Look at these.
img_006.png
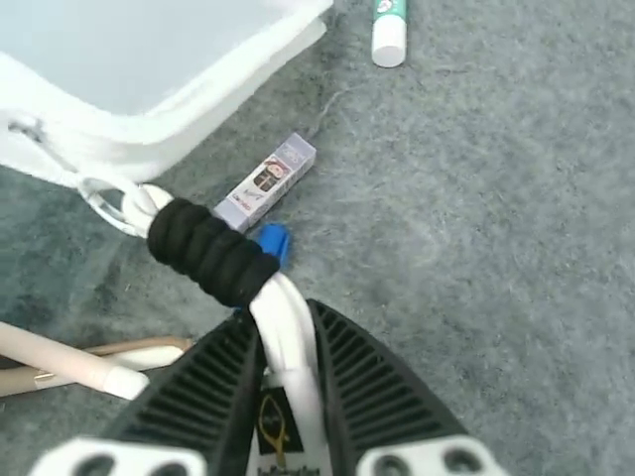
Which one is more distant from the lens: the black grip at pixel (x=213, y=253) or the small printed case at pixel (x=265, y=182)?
the small printed case
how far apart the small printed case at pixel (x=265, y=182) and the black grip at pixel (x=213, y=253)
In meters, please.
0.124 m
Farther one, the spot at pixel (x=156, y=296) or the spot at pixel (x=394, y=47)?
the spot at pixel (x=394, y=47)
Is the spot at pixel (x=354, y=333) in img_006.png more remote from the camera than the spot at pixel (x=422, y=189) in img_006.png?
no
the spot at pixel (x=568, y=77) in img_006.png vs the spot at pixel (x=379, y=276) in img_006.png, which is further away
the spot at pixel (x=568, y=77) in img_006.png
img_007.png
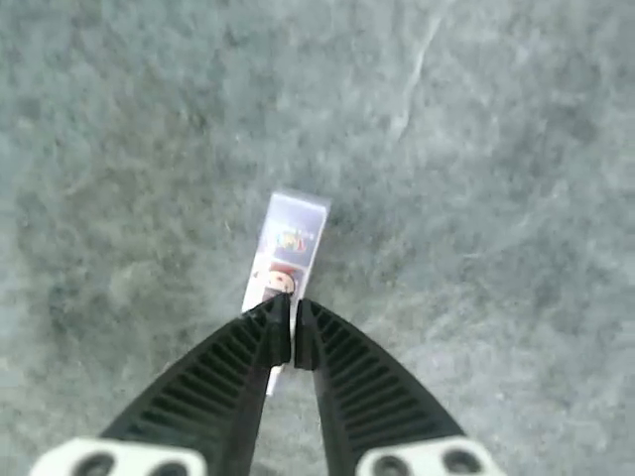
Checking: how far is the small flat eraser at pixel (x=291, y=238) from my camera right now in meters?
0.129 m
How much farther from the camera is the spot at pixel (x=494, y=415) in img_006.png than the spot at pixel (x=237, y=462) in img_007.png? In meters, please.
0.140 m
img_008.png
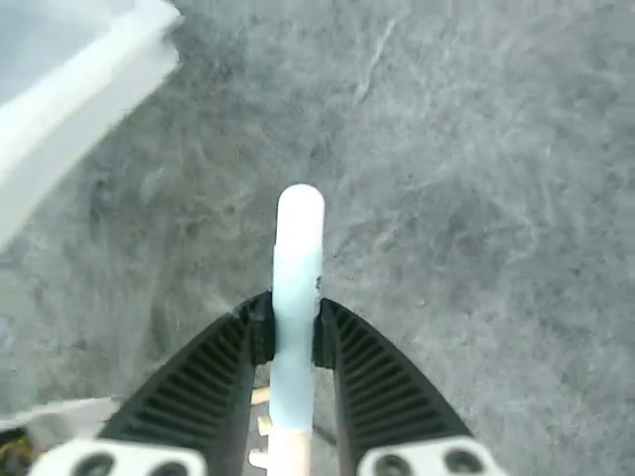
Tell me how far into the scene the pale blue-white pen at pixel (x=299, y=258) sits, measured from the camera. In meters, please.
0.122 m
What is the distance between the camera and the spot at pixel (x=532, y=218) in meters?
0.192 m
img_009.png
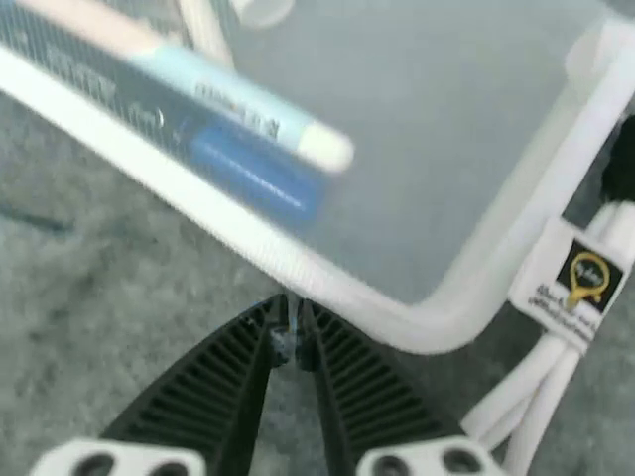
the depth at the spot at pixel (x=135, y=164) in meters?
0.140 m
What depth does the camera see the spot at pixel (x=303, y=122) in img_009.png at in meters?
0.147 m
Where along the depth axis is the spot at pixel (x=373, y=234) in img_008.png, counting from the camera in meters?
0.194 m
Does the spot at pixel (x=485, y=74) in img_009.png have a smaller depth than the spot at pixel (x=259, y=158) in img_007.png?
no
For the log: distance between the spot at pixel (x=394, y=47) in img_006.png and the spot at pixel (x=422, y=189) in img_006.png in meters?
0.090 m
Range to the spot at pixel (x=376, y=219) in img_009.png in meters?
0.151 m
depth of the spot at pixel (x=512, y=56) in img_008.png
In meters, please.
0.187 m
